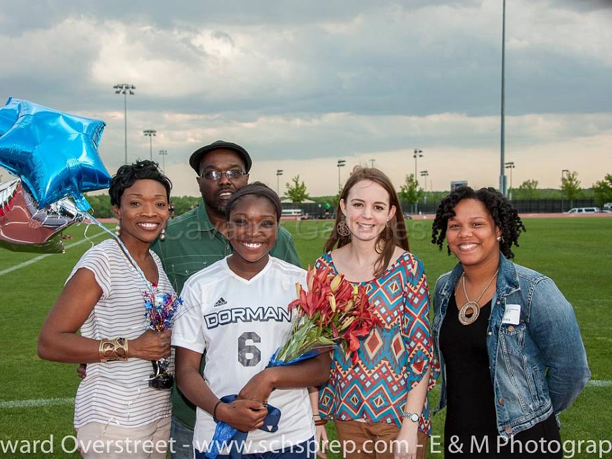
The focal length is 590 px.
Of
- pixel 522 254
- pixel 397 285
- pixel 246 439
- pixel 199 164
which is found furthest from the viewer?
pixel 522 254

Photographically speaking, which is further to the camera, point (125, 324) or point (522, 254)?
point (522, 254)

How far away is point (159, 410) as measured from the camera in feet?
9.34

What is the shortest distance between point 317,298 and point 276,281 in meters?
0.26

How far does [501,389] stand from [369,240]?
1.00 meters

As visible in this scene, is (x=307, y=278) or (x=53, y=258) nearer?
(x=307, y=278)

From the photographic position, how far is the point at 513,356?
9.47ft

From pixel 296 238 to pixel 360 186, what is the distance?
91.6 ft

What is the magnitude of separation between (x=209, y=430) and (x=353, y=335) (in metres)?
0.76

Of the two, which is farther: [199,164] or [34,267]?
[34,267]

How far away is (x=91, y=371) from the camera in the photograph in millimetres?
2783

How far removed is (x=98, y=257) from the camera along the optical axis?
274 cm

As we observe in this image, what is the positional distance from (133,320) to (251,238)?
716 millimetres

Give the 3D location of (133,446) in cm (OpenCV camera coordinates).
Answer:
(-80, 101, 273)

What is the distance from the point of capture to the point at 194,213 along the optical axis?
3.57 metres

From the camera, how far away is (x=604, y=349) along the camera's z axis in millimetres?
7584

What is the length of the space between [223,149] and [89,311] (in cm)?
132

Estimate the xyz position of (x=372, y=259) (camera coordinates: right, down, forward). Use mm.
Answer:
(363, 163, 3228)

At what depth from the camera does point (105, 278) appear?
8.87 ft

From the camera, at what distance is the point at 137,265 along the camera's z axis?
2939mm

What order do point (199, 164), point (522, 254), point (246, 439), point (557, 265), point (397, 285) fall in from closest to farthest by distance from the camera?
point (246, 439) < point (397, 285) < point (199, 164) < point (557, 265) < point (522, 254)

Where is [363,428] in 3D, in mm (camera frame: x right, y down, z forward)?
(299, 1034, 3063)

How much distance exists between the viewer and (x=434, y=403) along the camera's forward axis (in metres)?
5.89
